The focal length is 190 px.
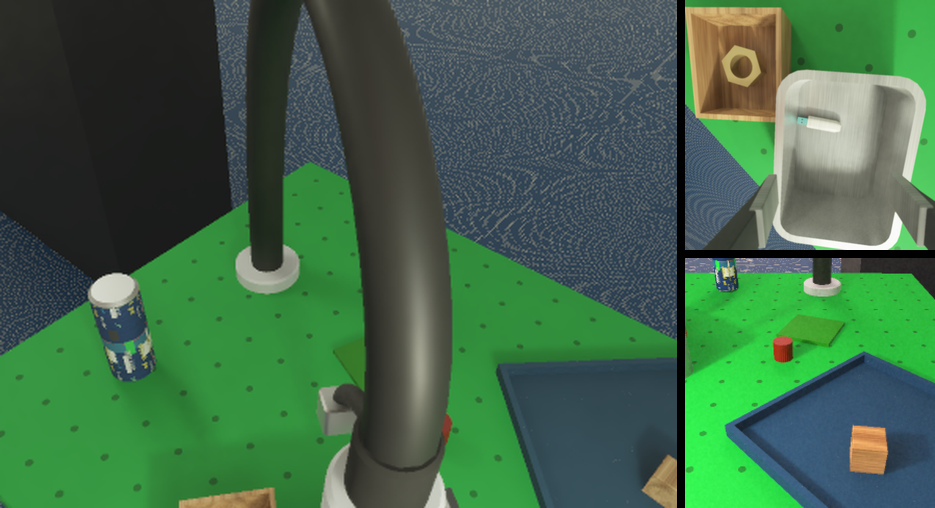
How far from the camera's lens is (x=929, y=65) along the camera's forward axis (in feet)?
0.694

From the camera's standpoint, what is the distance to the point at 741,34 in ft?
0.722

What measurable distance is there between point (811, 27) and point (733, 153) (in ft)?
0.603

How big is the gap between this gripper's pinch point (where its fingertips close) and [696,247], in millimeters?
1680

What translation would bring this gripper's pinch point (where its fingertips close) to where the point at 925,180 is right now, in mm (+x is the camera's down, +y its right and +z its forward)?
(27, 127, 111)

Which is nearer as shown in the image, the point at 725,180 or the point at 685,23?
the point at 685,23

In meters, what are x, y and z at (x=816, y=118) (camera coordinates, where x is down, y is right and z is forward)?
(-0.008, 0.007, 0.226)

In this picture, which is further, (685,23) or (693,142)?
(693,142)

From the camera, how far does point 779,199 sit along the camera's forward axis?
0.579ft

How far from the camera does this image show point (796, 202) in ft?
0.755

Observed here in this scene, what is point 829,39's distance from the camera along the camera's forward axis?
0.707ft

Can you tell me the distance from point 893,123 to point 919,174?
0.311 ft

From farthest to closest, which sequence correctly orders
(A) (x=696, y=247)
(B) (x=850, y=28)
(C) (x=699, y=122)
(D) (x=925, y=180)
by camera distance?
(A) (x=696, y=247), (C) (x=699, y=122), (D) (x=925, y=180), (B) (x=850, y=28)

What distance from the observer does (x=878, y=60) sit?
21.5 cm

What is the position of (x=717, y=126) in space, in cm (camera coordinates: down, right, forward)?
(0.3, -12.0, 25.1)

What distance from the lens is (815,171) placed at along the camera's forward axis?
249mm

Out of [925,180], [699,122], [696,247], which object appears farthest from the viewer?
[696,247]

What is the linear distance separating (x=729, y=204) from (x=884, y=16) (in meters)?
1.358

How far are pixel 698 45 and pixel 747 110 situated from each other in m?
0.080

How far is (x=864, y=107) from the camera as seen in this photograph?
0.225 m

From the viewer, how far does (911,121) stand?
154 millimetres

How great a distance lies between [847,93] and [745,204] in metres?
0.165

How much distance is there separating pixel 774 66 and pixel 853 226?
19.4cm

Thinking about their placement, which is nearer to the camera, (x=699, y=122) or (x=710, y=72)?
(x=710, y=72)

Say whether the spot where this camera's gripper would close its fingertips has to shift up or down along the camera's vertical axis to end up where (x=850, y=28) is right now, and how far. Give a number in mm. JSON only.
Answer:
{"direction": "up", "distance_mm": 146}

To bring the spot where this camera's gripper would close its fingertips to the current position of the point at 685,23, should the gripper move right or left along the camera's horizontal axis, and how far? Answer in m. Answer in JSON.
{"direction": "left", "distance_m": 0.160}

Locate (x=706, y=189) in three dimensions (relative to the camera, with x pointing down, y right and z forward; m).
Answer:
(0.413, -0.661, 1.243)
